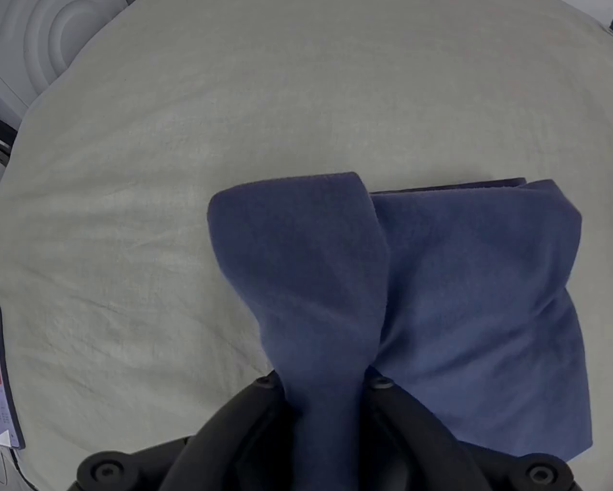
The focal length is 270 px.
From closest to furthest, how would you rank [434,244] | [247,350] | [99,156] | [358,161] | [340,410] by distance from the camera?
[340,410]
[434,244]
[247,350]
[358,161]
[99,156]

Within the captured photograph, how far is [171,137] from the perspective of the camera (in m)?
0.214

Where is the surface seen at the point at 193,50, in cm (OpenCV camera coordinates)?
(-14.3, -23.5, 26.1)

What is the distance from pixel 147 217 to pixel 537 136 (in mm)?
361

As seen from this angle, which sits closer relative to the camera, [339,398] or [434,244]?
[339,398]

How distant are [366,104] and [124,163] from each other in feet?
0.726

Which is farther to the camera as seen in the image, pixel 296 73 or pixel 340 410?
pixel 296 73

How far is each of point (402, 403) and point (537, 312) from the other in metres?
0.147

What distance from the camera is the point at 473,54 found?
0.231 metres

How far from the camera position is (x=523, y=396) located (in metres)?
0.131

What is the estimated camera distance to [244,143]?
0.205 m

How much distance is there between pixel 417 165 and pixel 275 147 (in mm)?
108

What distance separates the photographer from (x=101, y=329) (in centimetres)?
18.0

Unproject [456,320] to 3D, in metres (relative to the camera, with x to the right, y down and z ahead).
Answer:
(0.084, 0.043, 0.135)

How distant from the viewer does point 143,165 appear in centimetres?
20.7

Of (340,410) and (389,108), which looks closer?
(340,410)

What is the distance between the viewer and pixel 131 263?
186mm

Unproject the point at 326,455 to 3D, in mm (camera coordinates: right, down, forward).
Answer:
(6, 73, 77)

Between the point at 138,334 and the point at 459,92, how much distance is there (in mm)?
349

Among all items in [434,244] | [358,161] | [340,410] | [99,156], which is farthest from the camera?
[99,156]

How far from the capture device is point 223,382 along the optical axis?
0.538ft

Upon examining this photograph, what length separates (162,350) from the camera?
172 mm

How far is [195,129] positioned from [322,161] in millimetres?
117
